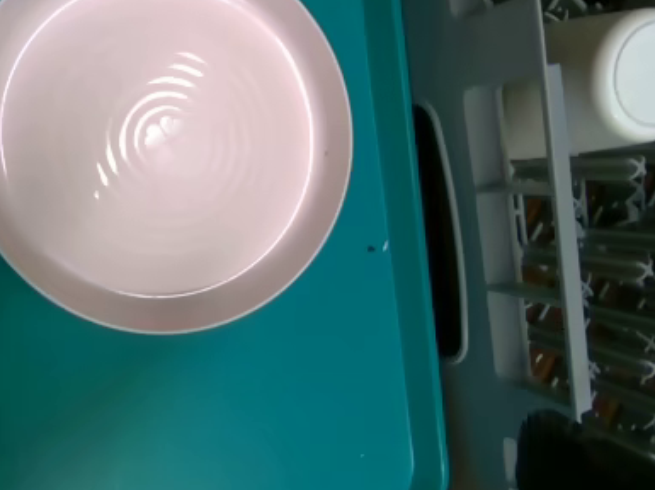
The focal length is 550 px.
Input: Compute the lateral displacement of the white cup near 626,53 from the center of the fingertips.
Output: right by 15.6 centimetres
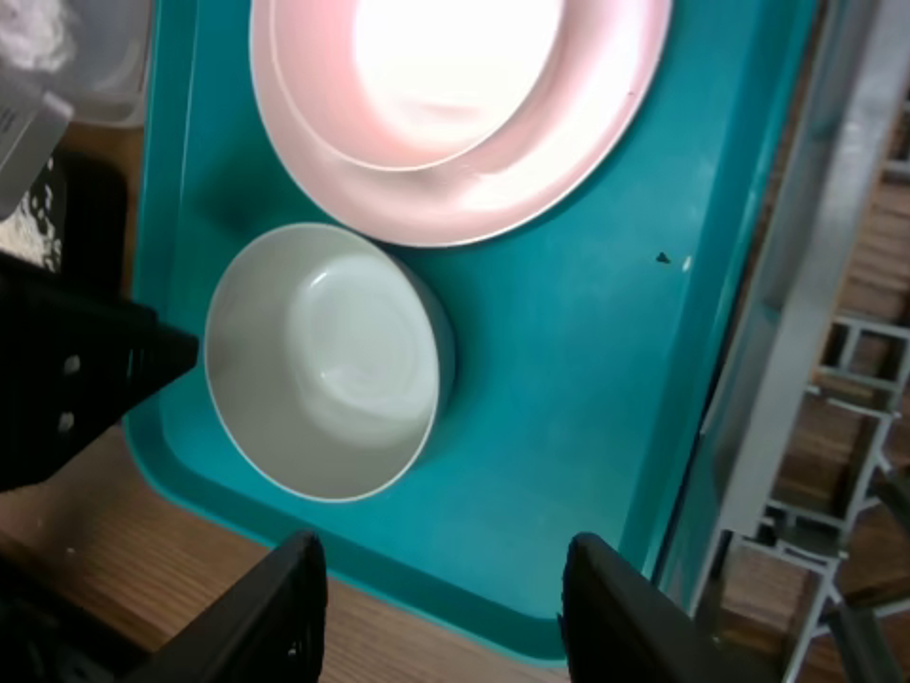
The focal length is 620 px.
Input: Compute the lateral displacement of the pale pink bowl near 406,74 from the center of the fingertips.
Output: left by 1.7 centimetres
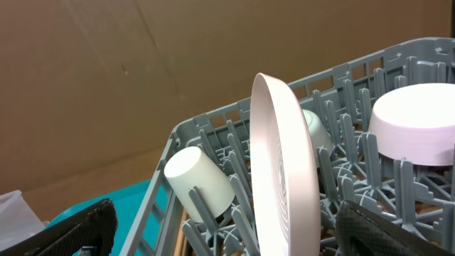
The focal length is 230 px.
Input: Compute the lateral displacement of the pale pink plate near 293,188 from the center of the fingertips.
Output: right by 3.4 centimetres
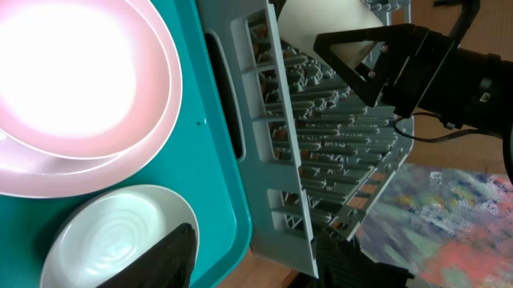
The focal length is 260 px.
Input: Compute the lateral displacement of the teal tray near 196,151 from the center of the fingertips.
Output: left by 6.9 centimetres
